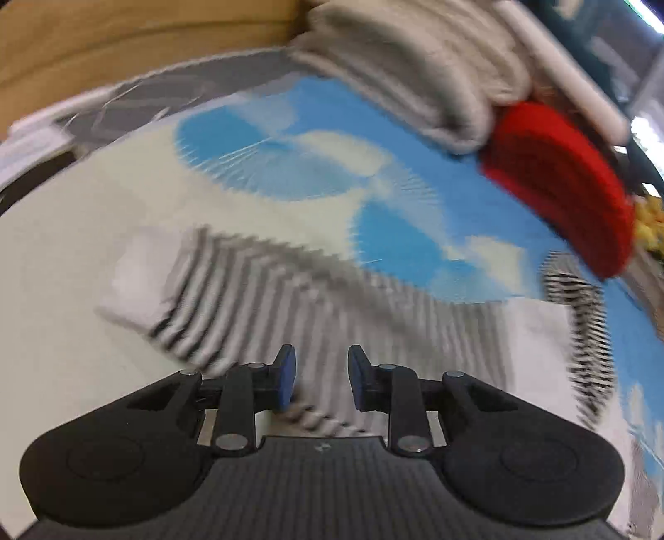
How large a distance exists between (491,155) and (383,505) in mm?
780

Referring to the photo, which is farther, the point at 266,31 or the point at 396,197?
the point at 266,31

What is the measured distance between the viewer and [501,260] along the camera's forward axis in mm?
450

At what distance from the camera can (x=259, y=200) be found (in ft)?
1.116

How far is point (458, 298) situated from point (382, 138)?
1.157ft

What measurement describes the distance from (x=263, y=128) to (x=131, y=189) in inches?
9.05

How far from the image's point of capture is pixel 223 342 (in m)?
0.226

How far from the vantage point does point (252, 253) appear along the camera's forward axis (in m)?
0.284

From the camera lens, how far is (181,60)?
1.580ft

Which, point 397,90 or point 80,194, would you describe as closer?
point 80,194

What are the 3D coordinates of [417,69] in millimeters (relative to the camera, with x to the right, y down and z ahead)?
(206, -461, 542)

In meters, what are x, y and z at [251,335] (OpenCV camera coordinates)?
(-0.058, 0.045, 0.237)

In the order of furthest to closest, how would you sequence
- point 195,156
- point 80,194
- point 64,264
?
point 195,156
point 80,194
point 64,264

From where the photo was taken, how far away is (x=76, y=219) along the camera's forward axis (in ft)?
0.797

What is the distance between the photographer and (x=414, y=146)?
0.576 meters

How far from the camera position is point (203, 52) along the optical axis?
0.512m

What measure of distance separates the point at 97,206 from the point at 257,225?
0.186 m

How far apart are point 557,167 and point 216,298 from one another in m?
0.742

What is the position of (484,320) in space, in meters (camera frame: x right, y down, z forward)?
(0.202, 0.054, 0.347)

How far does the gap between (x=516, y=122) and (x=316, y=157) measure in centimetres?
49.6

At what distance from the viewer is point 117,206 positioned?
27.0 centimetres

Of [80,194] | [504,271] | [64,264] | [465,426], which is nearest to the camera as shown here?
[465,426]

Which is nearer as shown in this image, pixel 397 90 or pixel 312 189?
pixel 312 189
